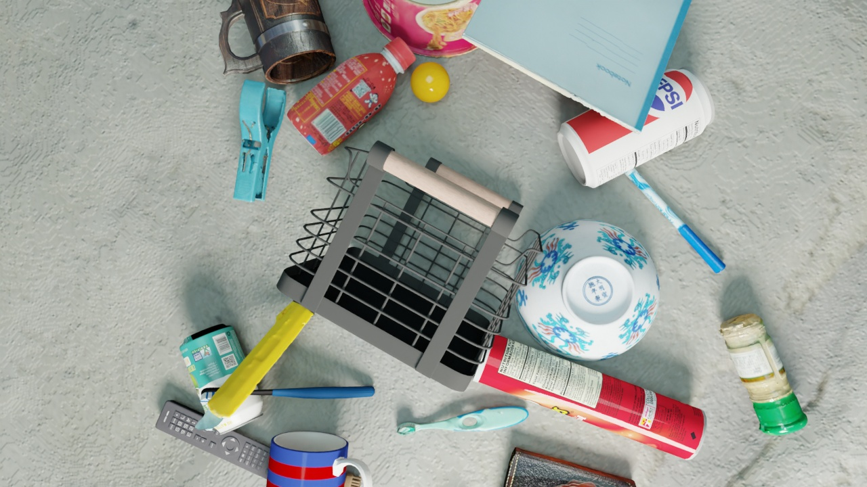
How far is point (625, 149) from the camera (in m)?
0.565
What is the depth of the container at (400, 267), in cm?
53.1
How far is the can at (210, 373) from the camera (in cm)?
62.7
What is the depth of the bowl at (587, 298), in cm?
59.3
